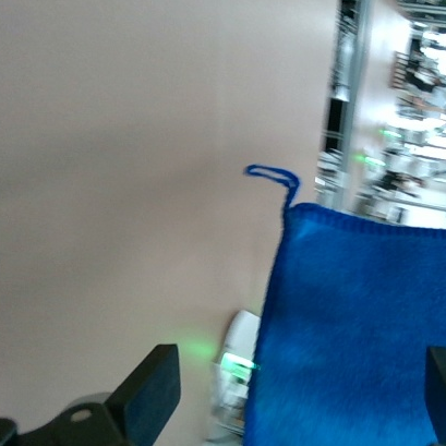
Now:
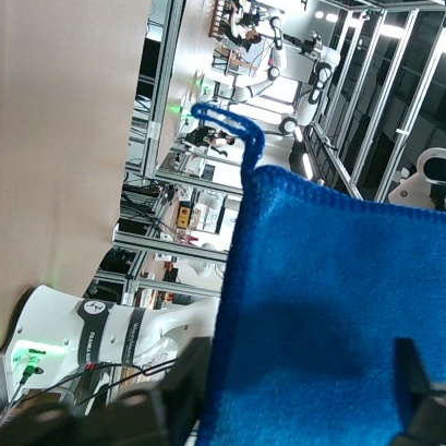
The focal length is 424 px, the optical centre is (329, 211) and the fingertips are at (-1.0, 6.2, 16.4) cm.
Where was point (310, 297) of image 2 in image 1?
[339, 304]
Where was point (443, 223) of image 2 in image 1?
out of view
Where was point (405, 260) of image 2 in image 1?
[428, 275]
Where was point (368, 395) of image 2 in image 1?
[385, 389]
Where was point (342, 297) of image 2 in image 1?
[368, 305]
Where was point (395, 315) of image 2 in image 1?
[418, 324]
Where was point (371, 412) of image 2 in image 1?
[387, 404]
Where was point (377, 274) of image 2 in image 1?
[401, 287]
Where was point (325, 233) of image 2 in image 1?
[354, 253]
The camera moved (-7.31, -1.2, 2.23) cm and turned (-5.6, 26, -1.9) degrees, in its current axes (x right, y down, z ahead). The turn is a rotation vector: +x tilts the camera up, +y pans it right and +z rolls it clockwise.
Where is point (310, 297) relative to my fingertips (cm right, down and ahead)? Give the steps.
Match in image 1: (339, 304)
Lens distortion: small
With the camera's turn undone = (339, 304) rotated by (5.6, -26, 1.9) degrees = (133, 265)
Disparity in x = 133 − 310 = -177 px
Pixels from centre = 133 − 329 = -196 px
Depth = (focal length × move right − pixels from centre × move ahead) ÷ disparity = (424 × (-7.31) − (-196) × 2.23) ÷ (-177) = (-3099.44 − (-437.08)) ÷ (-177) = -2662.36 ÷ (-177) = 15.0 cm
Right of the camera = (x − centre x) × depth ÷ focal length = (310 − 329) × 15.0 ÷ 424 = -0.7 cm
Down from the camera = (y − centre y) × depth ÷ focal length = (297 − 211) × 15.0 ÷ 424 = 3.0 cm
Offset = (right, down, depth) − fingertips = (-0.7, 3.0, 15.0) − (-1.0, 6.2, 16.4) = (0.3, -3.2, -1.4) cm
Between the fingers? no
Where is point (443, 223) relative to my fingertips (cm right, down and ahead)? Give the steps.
Match in image 1: out of view, so can't triangulate
Depth ≈ 17.2 cm
Right of the camera = (x − centre x) × depth ÷ focal length = (443 − 329) × 17.2 ÷ 424 = 4.6 cm
Down from the camera = (y − centre y) × depth ÷ focal length = (223 − 211) × 17.2 ÷ 424 = 0.5 cm
Offset = (right, down, depth) − fingertips = (4.6, 0.5, 17.2) − (-1.0, 6.2, 16.4) = (5.6, -5.7, 0.8) cm
Between the fingers? no
